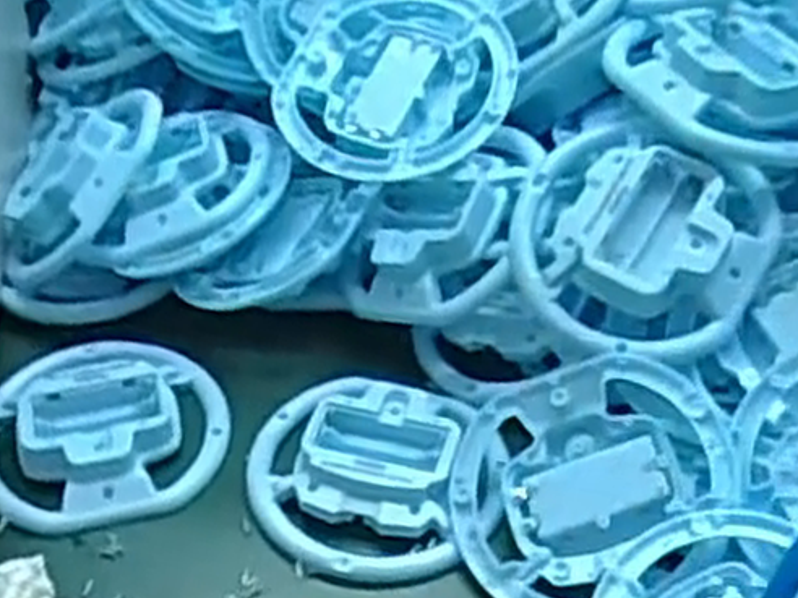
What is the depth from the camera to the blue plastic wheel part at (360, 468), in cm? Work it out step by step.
Edges: (245, 476), (450, 476)
Real size parallel to the image plane ≈ 8.1 cm
Size in pixels = 450 - 245 = 205 px
Focal length ≈ 1270 px
Distance from the camera = focal length × real size / size in pixels = 1270 × 8.1 / 205 = 50.2 cm
